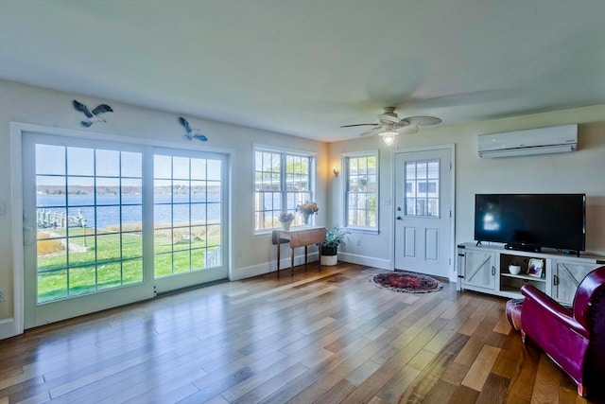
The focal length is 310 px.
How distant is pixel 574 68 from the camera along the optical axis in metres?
2.65

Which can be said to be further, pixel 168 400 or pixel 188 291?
pixel 188 291

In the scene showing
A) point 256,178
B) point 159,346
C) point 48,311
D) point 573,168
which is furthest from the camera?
point 256,178

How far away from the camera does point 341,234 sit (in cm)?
616

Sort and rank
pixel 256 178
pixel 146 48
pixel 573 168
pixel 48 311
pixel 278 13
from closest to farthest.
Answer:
1. pixel 278 13
2. pixel 146 48
3. pixel 48 311
4. pixel 573 168
5. pixel 256 178

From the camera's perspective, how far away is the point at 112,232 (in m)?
3.70

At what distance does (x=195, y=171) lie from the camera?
14.7 ft

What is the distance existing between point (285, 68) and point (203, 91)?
1.07 metres

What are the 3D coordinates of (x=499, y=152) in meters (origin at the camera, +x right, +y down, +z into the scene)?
(2.69, -0.67, 4.27)

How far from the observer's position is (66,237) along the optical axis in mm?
3371

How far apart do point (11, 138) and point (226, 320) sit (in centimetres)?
272

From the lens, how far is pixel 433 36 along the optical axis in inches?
83.9

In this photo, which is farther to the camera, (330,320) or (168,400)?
(330,320)

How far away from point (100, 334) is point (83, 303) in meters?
0.70

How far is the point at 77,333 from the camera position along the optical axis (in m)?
3.03

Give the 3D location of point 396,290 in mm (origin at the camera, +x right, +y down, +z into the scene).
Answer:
(1300, 1228, 4320)

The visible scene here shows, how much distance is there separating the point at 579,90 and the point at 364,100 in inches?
85.2

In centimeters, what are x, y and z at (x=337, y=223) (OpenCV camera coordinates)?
(71, 44, 626)

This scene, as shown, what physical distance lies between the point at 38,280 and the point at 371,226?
4810 millimetres

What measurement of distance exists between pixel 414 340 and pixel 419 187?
291cm

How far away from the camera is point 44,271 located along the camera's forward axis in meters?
3.25

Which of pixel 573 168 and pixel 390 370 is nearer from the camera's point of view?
pixel 390 370

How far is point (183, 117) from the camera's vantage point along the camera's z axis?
166 inches
